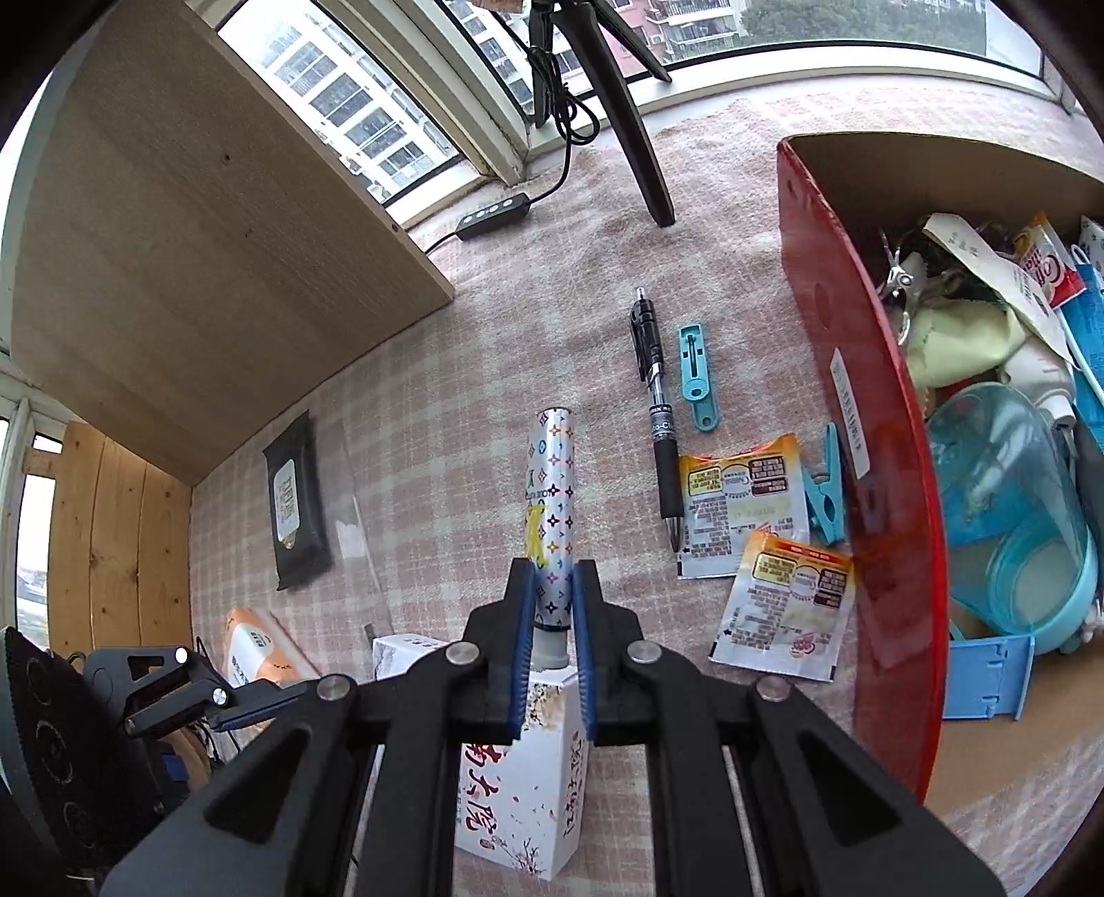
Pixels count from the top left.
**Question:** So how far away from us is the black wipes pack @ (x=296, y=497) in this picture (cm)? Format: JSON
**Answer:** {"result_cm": 28.9}

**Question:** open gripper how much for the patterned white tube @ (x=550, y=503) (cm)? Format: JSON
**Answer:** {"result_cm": 1.4}

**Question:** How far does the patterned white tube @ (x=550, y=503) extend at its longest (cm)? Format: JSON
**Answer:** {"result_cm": 6.6}

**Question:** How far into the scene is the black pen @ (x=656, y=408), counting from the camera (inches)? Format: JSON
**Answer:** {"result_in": 7.2}

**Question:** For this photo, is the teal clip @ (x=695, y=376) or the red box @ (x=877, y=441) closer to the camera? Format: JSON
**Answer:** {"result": "red box"}

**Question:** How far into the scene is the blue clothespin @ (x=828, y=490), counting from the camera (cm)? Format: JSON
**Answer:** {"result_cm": 14.6}

